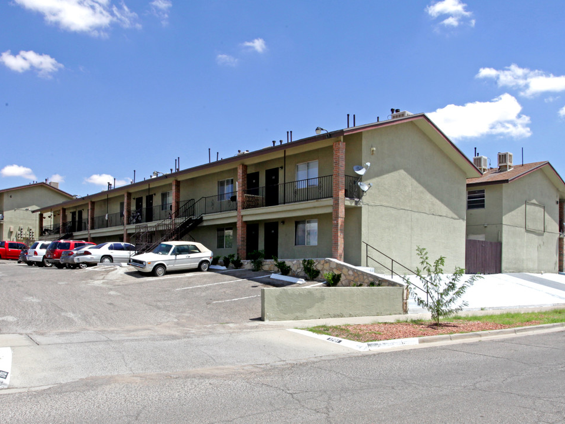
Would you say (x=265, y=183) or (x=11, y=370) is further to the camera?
(x=265, y=183)

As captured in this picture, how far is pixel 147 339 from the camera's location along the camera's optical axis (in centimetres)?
1025

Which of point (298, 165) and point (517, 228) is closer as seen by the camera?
point (298, 165)

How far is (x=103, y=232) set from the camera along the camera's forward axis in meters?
36.8

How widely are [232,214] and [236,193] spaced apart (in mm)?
1350

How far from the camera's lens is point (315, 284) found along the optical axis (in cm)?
1890

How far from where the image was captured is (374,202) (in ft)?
72.0

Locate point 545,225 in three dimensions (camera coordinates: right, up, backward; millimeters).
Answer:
(17466, -921, -33823)

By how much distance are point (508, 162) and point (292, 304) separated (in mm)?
25180

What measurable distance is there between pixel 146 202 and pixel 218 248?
9.36 meters

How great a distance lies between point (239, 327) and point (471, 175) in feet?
68.6

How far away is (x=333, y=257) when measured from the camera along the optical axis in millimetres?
19909

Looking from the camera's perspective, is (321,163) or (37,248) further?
(37,248)

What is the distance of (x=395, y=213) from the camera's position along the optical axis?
908 inches

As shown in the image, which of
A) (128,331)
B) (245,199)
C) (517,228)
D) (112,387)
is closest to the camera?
(112,387)

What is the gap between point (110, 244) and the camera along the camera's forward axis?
87.8 ft

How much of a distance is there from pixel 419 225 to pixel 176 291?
41.4ft

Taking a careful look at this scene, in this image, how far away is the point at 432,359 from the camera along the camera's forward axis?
9.24m

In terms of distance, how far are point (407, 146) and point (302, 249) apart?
715 cm

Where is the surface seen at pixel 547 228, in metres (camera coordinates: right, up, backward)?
(17.84, -1.13, -34.25)

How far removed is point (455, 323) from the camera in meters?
14.3

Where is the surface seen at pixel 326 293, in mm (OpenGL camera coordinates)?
(1287, -2379, -14431)

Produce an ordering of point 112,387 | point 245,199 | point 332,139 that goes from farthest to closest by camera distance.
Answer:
point 245,199 > point 332,139 > point 112,387
